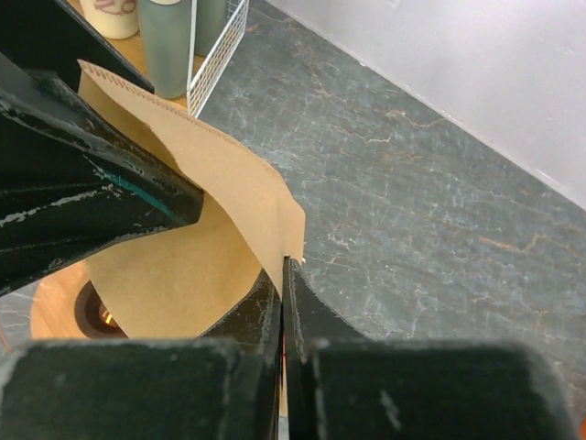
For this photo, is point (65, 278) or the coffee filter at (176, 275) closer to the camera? The coffee filter at (176, 275), by the look of it.
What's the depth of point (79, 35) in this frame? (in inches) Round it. Its depth is about 5 in.
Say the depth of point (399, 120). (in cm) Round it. Approximately 64 cm.
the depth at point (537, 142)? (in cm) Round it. Point (537, 142) sits about 62 cm away.
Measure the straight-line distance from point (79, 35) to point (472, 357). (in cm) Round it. 16 cm
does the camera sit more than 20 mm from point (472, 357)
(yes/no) yes
